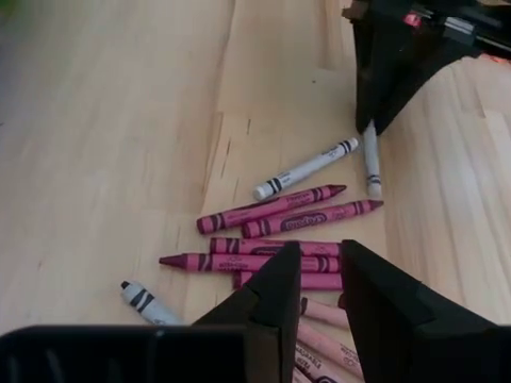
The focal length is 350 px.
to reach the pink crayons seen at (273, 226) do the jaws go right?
No.

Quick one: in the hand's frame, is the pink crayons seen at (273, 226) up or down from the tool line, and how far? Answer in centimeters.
2.4 centimeters down.

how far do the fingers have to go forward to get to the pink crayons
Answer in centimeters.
6.9 centimeters.

